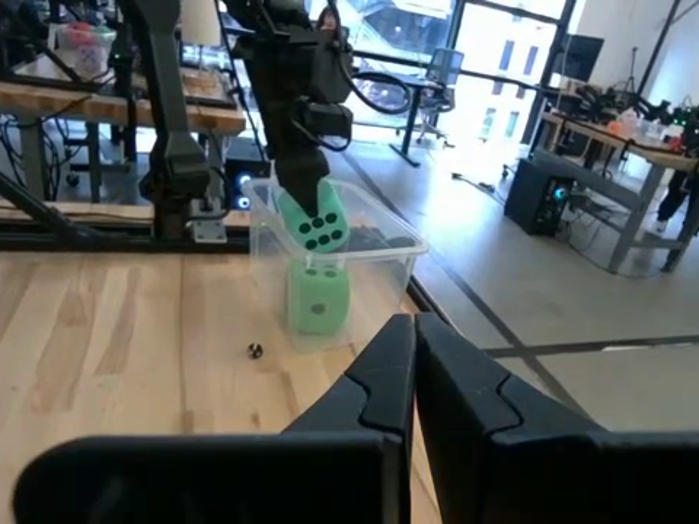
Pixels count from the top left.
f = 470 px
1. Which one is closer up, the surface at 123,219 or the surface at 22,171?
The surface at 123,219.
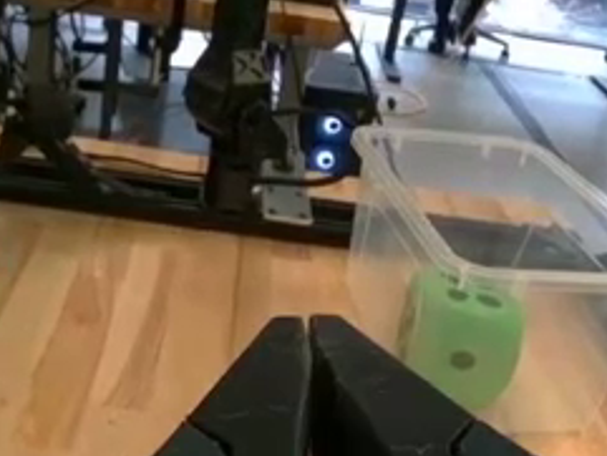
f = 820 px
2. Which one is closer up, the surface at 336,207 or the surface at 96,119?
The surface at 336,207.
